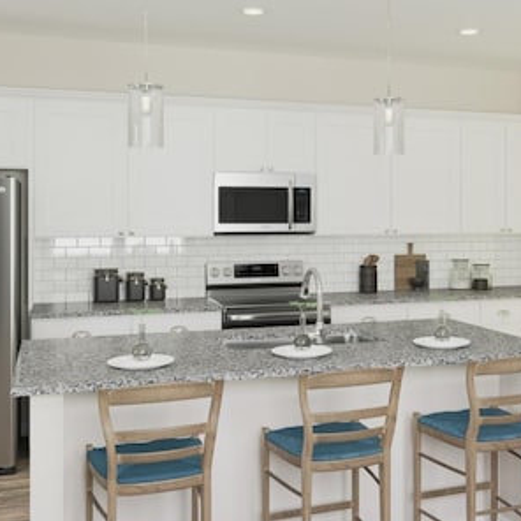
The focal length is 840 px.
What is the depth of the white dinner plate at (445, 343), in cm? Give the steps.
Endpoints: (412, 342), (471, 342)
Physical size ~ 26.1 cm
Size in pixels = 471 - 412 = 59 px
Distance from the camera = focal length * physical size / size in pixels = 840 * 26.1 / 59 = 371.6 cm
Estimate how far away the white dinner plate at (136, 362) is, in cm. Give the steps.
Endpoints: (106, 363), (174, 361)
Physical size ~ 26.3 cm
Size in pixels = sqrt((174 - 106)**2 + (363 - 361)**2) = 68 px
Distance from the camera = focal length * physical size / size in pixels = 840 * 26.3 / 68 = 324.9 cm
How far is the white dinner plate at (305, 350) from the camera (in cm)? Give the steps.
Endpoints: (270, 352), (333, 351)
Physical size ~ 25.8 cm
Size in pixels = sqrt((333 - 270)**2 + (352 - 351)**2) = 63 px
Distance from the camera = focal length * physical size / size in pixels = 840 * 25.8 / 63 = 344.0 cm
